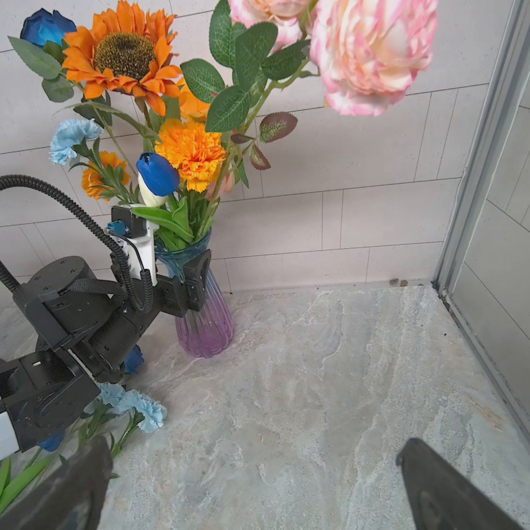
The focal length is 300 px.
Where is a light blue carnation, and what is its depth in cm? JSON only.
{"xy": [74, 131], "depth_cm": 32.7}
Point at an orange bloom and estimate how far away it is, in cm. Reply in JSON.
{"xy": [118, 54], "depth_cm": 25.7}
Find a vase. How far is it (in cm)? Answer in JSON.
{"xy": [203, 328], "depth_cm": 50.2}
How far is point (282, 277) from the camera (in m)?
0.670
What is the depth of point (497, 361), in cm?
49.7
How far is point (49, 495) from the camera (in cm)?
6.7
